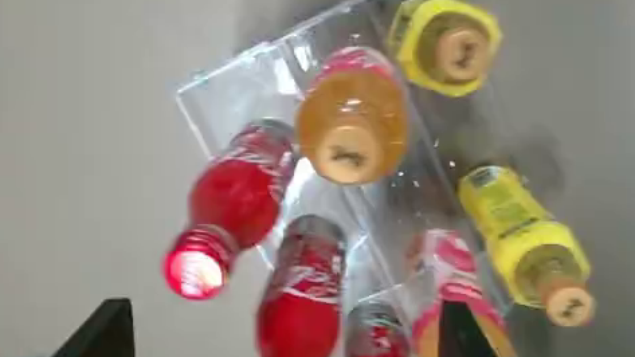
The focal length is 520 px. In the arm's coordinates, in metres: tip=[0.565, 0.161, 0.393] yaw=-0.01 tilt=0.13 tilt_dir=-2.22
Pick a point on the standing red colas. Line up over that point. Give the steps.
Standing red colas: pixel (300, 309)
Where the gripper would land: (344, 102)
Gap right in the image ≈ -0.014 m
Gap up in the image ≈ -0.075 m
Image right, in the arm's axes = (cos(yaw), sin(yaw)) = (cos(-0.01), sin(-0.01)) = (1.000, -0.010)
Image up, in the arm's axes = (-sin(yaw), cos(yaw)) = (0.010, 1.000)
Move = gap right × image right + gap up × image up = -0.014 × (1.000, -0.010) + (-0.075) × (0.010, 1.000) = (-0.015, -0.075) m
Goal = tip + move = (0.565, 0.161) + (-0.015, -0.075) = (0.550, 0.086) m
Distance to move = √((-0.015)² + (-0.075)²) = 0.076 m
Already lined up (within 0.02 m)? 0.076 ≥ 0.02, so no
